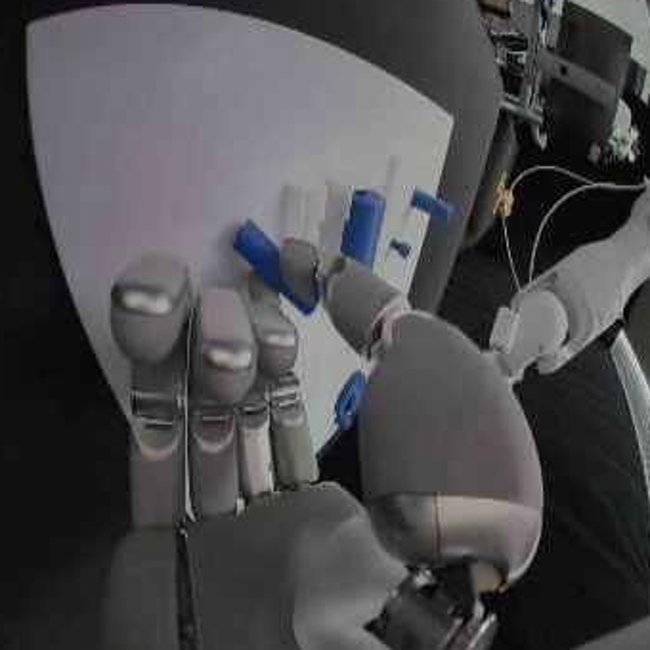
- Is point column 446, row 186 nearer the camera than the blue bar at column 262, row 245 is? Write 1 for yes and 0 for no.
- 0
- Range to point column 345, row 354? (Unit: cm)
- Roughly 30.0 cm.
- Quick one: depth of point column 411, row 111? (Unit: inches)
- Roughly 7.9 in.
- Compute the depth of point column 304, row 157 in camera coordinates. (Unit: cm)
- Roughly 13.8 cm.
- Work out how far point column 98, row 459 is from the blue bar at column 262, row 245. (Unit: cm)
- Roughly 13.9 cm.
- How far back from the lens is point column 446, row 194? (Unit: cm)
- Roughly 37.4 cm.
